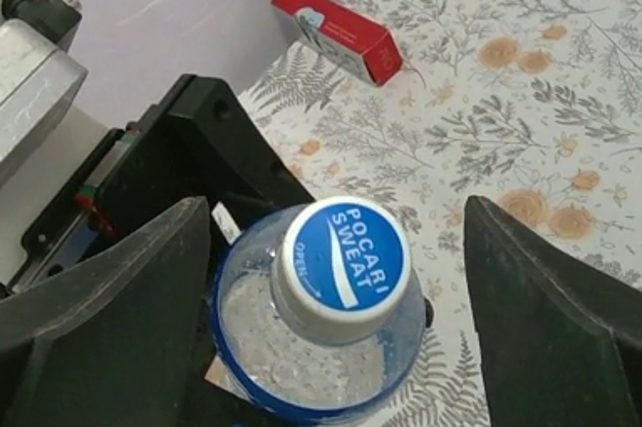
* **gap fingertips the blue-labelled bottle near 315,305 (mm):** 22
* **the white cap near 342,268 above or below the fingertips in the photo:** below
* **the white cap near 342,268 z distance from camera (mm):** 141
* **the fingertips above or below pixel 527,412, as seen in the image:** above
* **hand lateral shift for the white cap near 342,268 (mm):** right: 2
